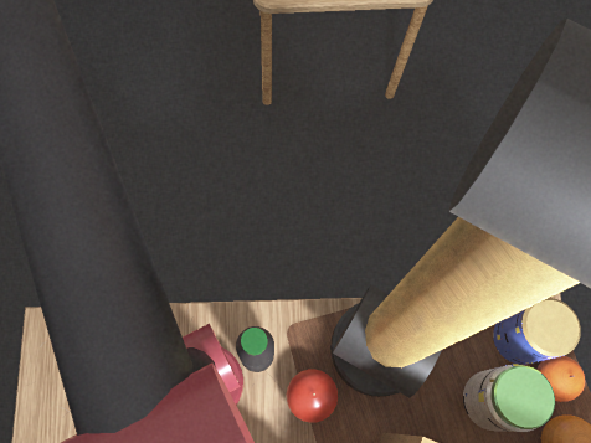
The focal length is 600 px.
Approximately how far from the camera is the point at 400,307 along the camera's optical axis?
1.712 ft

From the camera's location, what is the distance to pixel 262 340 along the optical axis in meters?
0.677

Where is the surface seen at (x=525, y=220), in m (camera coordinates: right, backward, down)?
(0.097, -0.251, 0.000)

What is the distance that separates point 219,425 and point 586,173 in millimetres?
174

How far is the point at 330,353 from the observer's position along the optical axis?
32.22 inches

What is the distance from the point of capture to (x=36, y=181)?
29.9 cm

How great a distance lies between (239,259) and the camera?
167.3 cm

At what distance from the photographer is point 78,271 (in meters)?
0.276

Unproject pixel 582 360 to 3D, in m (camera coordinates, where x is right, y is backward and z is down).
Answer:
(0.787, -1.620, 0.381)

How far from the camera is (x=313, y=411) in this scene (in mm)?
742

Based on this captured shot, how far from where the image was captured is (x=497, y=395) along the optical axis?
69.8 cm

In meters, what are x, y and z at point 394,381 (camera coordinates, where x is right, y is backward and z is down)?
(0.117, -0.701, 0.190)

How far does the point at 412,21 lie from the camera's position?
1.511 m
